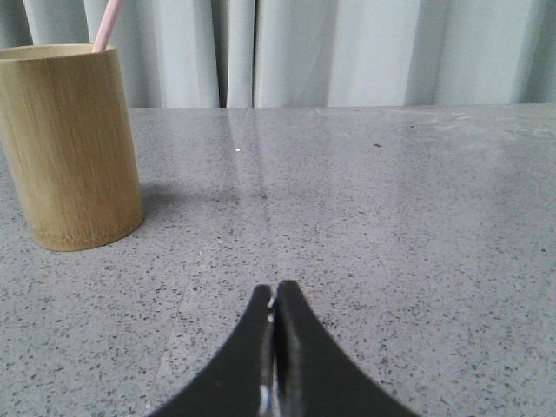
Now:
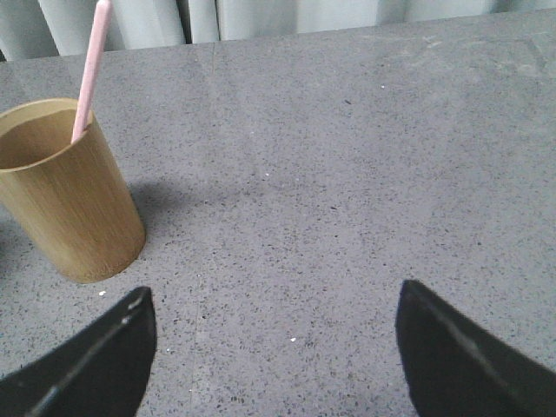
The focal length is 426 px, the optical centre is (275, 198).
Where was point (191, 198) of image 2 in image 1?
[202, 196]
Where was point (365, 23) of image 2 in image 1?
[394, 104]
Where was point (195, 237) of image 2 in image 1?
[200, 224]
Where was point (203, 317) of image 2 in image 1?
[194, 289]
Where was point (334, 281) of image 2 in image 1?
[362, 269]
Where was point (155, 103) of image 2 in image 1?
[181, 137]
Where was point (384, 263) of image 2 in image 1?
[425, 259]
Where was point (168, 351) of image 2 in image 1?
[142, 317]
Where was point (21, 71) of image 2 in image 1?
hidden
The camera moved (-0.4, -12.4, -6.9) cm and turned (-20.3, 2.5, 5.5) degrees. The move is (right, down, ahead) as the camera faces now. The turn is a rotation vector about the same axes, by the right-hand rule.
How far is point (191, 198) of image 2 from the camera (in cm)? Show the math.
In image 1: (202, 196)
Lens distortion: small
Corrected for the turn = (202, 196) rotated by (20.3, -2.5, -5.5) degrees = (170, 46)
Parallax in y = 46 - 198 = -152 px
Pixels from centre = 46 - 198 = -152 px
Depth = (focal length · move down - pixels from centre · move ahead) / parallax = (426 · (-12.4) - (-152) · (-6.9)) / (-152) = (-5282.4 - 1048.8) / (-152) = -6331.2 / (-152) = 41.7 cm
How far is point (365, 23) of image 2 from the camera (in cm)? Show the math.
In image 1: (394, 104)
Lens distortion: small
Corrected for the turn = (394, 104) rotated by (20.3, -2.5, -5.5) degrees = (373, -86)
Parallax in y = -86 - 23 = -109 px
Pixels from centre = -86 - 198 = -284 px
Depth = (focal length · move down - pixels from centre · move ahead) / parallax = (426 · (-12.4) - (-284) · (-6.9)) / (-109) = (-5282.4 - 1959.6) / (-109) = -7242 / (-109) = 66.4 cm
